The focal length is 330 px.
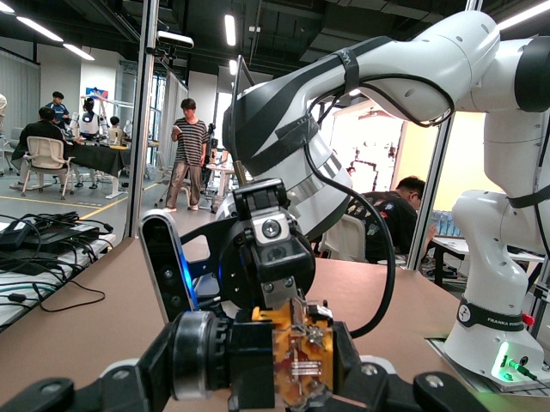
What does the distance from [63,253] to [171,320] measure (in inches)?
39.38

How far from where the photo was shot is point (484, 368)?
72.2cm

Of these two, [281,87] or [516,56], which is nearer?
[281,87]

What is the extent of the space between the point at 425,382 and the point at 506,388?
798 mm

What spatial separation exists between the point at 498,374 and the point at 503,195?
0.39 m

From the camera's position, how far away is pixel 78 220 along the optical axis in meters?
1.26

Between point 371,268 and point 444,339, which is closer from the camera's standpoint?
point 444,339

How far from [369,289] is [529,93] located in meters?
0.84

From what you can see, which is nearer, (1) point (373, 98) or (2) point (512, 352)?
(1) point (373, 98)

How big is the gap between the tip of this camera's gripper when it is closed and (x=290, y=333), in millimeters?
38

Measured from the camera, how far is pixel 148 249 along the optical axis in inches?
9.21

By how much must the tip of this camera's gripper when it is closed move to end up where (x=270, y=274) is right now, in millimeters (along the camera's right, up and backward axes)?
(6, 26, -24)

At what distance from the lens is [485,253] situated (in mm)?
727

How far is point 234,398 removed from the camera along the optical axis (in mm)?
128

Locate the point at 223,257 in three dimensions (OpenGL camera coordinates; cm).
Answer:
(-3.9, -3.5, -24.0)

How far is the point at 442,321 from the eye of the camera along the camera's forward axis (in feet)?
3.25

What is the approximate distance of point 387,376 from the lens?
0.11 m

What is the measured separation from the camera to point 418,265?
1.47 meters

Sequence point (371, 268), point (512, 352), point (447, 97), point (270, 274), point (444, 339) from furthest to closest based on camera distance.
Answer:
point (371, 268)
point (444, 339)
point (512, 352)
point (447, 97)
point (270, 274)

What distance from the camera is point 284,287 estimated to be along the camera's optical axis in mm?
194

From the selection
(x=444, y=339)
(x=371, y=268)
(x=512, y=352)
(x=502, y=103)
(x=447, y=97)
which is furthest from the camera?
(x=371, y=268)

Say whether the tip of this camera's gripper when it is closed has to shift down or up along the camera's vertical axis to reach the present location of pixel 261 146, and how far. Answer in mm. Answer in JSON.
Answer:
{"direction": "up", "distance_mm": 134}

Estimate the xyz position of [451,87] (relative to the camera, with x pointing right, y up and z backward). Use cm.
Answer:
(22.4, 15.9, -42.6)

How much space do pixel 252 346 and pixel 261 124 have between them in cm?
29.0

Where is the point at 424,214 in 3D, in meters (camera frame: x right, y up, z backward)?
(0.627, -0.018, -1.413)

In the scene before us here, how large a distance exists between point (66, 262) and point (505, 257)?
117.2 cm

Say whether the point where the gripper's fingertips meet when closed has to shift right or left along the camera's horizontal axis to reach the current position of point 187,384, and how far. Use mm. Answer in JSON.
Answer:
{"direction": "left", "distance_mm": 24}
